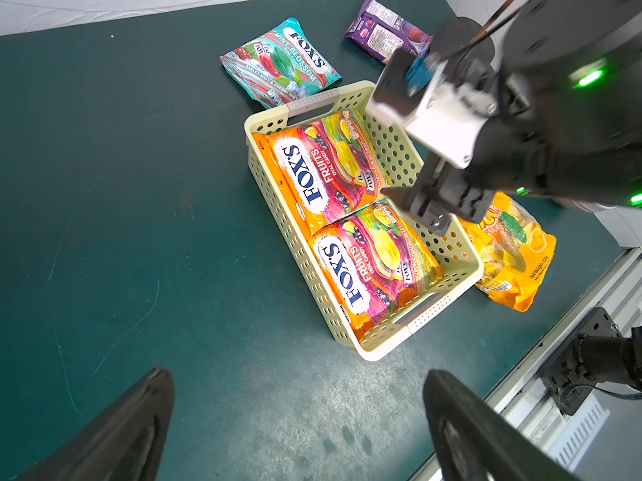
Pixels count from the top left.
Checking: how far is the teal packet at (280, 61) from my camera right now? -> 0.418 m.
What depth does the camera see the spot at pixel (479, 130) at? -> 0.213 m.
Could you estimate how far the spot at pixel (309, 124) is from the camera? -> 0.358 m.
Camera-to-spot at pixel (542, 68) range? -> 0.137 m.
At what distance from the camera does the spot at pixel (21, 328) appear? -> 0.255 m.
